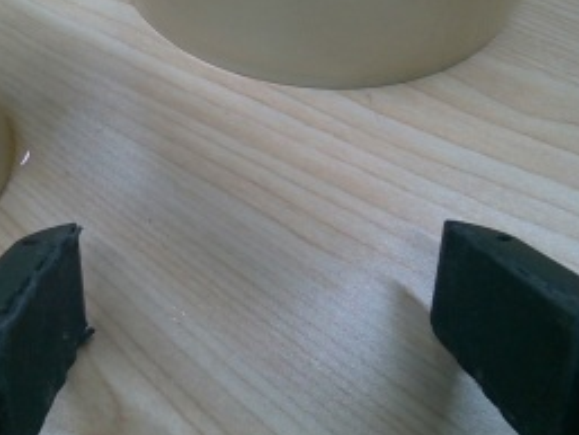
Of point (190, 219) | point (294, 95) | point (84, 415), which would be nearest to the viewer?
point (84, 415)

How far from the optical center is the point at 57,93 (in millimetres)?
128

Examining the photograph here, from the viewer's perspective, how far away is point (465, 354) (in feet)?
0.283

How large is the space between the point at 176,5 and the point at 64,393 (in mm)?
101

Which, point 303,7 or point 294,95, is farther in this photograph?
point 294,95

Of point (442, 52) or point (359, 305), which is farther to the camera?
point (442, 52)

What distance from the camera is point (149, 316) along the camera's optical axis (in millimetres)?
102

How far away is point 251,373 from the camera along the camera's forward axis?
0.325 feet

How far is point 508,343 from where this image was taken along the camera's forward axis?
0.077 meters

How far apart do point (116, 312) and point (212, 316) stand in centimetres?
2.1

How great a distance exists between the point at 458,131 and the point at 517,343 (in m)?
0.076

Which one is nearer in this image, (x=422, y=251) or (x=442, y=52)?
(x=422, y=251)

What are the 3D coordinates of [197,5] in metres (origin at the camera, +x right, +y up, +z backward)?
(-0.024, 0.055, -0.125)

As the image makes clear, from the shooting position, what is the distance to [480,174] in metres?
0.131

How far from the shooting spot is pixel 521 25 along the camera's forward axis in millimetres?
161

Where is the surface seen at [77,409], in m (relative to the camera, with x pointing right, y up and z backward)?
(-0.041, -0.038, -0.090)

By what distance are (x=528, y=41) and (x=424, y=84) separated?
0.039m

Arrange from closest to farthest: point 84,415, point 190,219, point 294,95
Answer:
point 84,415 < point 190,219 < point 294,95

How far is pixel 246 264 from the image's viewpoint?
0.363 feet

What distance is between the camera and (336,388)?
0.100 m

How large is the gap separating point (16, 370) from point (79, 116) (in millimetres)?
85

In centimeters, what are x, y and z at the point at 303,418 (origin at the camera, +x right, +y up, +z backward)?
(0.2, -3.9, -9.6)

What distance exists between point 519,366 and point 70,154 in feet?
0.345
